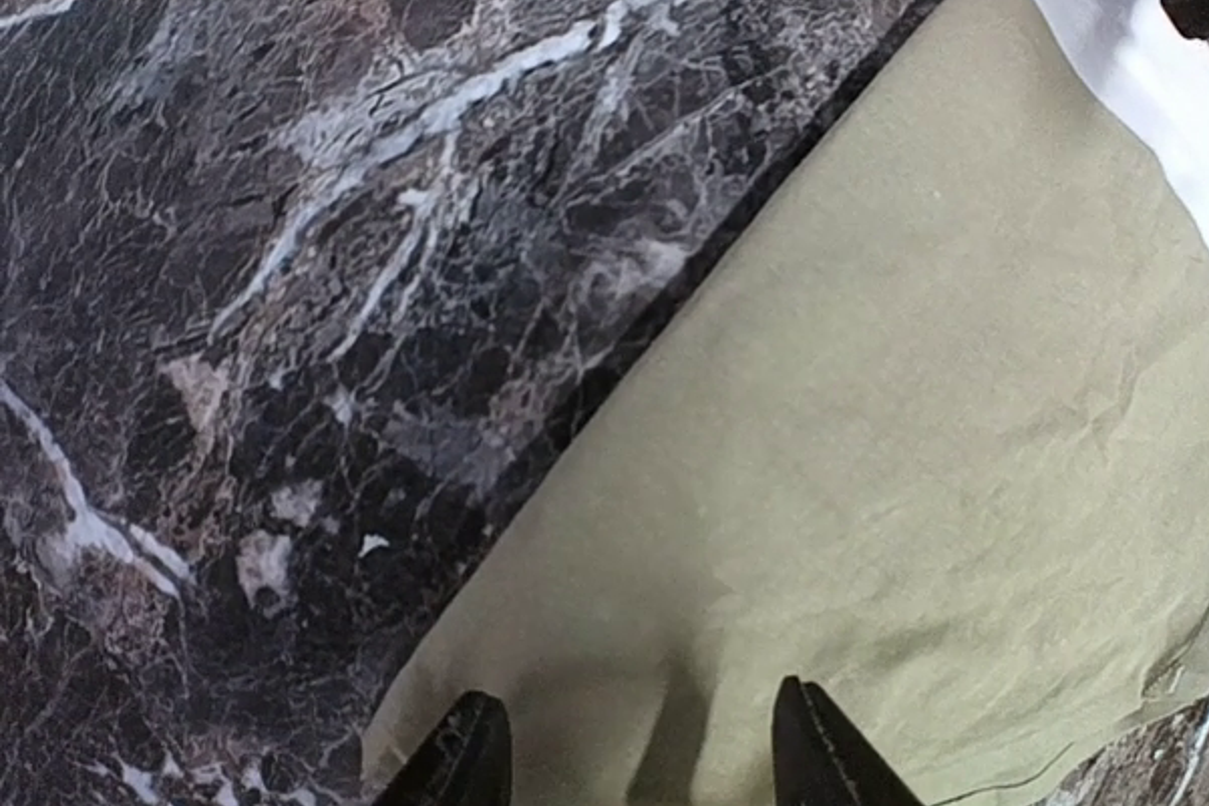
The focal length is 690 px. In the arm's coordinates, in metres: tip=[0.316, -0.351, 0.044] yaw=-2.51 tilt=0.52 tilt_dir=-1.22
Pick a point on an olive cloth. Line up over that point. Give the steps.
Olive cloth: pixel (940, 463)
Spot straight below the gripper: (622, 668)
Offset right in the picture ≈ 0.063 m
Offset up in the picture ≈ 0.035 m
Picture right, in the arm's axes = (cos(yaw), sin(yaw)) = (cos(-2.51), sin(-2.51)) = (-0.807, -0.590)
Picture up, in the arm's axes = (-sin(yaw), cos(yaw)) = (0.590, -0.807)
Move = offset right × picture right + offset up × picture up = 0.063 × (-0.807, -0.590) + 0.035 × (0.590, -0.807) = (-0.030, -0.065) m
Goal = tip + move = (0.316, -0.351) + (-0.030, -0.065) = (0.286, -0.416) m
Distance to move = √((-0.030)² + (-0.065)²) = 0.072 m
Lined up already (within 0.02 m)? 0.072 ≥ 0.02, so no
